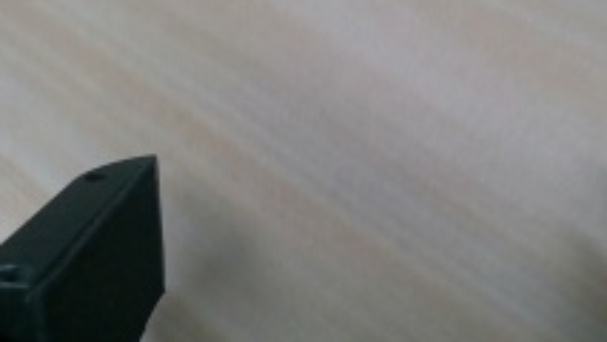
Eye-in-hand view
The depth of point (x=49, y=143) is 0.14 m.
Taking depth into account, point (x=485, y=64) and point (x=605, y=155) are 0.03 m apart.
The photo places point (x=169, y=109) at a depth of 0.14 m.
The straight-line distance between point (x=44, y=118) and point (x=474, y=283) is 0.10 m.
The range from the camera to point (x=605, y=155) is 0.13 m.
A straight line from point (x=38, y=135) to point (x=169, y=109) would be 0.03 m long.
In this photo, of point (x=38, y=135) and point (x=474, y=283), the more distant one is point (x=38, y=135).
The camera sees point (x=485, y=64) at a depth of 0.14 m.
